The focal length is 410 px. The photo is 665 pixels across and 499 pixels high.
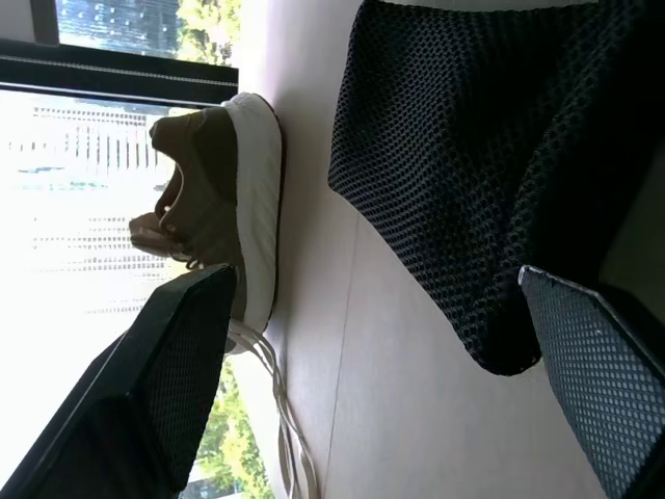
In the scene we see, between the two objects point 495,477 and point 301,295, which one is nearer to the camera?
point 495,477

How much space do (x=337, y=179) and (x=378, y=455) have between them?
142mm

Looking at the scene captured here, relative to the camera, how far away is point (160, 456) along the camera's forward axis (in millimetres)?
63

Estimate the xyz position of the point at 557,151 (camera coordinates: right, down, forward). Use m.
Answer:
(0.049, -0.022, 0.089)

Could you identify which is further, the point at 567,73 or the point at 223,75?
the point at 223,75

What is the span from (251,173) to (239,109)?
0.053m

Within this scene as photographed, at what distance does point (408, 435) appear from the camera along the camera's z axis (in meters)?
0.181

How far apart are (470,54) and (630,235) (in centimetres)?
6.6

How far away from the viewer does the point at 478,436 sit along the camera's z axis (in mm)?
138

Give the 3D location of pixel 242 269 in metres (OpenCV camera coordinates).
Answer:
(-0.079, 0.017, 0.357)

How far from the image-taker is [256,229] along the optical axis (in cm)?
35.1

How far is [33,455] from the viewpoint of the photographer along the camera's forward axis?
0.168ft

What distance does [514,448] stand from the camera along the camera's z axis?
121mm

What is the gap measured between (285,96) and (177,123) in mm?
91

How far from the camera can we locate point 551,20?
96mm

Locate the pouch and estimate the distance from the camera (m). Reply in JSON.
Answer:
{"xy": [488, 177], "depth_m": 0.109}

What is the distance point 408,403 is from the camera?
18.0 centimetres

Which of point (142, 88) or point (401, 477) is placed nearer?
point (401, 477)
